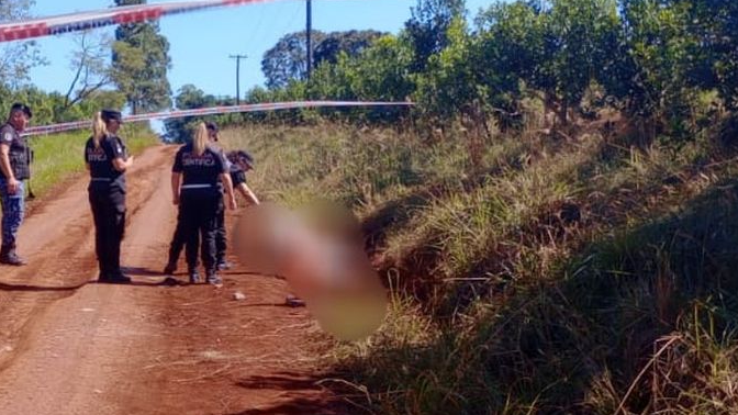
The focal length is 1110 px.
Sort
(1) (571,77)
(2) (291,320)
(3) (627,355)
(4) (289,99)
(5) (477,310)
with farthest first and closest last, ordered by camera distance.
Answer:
(4) (289,99)
(1) (571,77)
(2) (291,320)
(5) (477,310)
(3) (627,355)

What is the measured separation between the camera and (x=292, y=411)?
6763mm

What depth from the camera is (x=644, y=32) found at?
44.4 feet

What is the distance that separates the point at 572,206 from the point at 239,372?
297 centimetres

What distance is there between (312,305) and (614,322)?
13.9ft

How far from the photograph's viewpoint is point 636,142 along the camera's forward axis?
39.6 ft

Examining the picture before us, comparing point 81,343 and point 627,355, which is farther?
point 81,343

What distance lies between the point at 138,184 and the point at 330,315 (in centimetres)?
1919

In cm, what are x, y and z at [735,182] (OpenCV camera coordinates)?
(234, -15, 769)

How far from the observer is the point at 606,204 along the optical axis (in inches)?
346

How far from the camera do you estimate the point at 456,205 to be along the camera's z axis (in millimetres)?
10520

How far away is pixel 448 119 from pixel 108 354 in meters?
12.2

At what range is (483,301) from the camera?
7.69 metres

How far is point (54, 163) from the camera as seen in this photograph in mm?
30448

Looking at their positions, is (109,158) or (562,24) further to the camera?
(562,24)

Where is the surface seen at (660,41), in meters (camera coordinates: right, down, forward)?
(3.19, -1.83, 13.16)

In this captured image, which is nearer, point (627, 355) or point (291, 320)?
point (627, 355)

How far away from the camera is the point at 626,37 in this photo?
14.1 m

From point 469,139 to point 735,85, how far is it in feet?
18.1

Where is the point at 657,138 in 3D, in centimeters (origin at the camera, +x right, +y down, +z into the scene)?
(276, -65, 1146)

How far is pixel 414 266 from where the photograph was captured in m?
10.5

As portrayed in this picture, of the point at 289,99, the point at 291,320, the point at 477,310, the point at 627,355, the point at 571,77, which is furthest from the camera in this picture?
the point at 289,99

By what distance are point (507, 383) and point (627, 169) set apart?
13.0 feet
